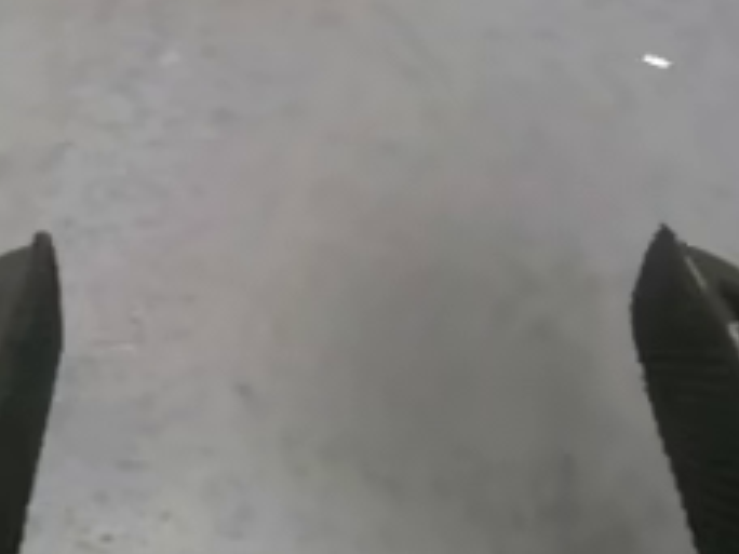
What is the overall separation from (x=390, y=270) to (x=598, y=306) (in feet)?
0.263

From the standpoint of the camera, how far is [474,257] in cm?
41.8

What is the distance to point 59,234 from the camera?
1.360 ft

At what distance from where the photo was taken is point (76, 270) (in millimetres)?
410

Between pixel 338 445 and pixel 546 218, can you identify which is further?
pixel 546 218

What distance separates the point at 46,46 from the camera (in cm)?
44.4

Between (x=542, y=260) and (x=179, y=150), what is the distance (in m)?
0.152

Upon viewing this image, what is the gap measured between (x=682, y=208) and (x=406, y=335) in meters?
0.121

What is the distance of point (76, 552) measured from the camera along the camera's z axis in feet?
1.221

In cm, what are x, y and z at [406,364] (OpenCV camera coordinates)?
(1.3, 3.3, 40.1)

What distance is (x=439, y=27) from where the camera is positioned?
0.453 metres

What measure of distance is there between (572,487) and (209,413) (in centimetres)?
13.6

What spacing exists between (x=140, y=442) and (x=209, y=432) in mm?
26

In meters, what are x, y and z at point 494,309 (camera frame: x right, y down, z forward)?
(0.047, 0.013, 0.411)

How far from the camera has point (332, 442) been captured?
390 millimetres

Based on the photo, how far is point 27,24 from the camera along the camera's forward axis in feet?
1.467

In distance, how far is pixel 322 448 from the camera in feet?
1.277

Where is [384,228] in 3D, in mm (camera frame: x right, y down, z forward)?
(5, -19, 420)
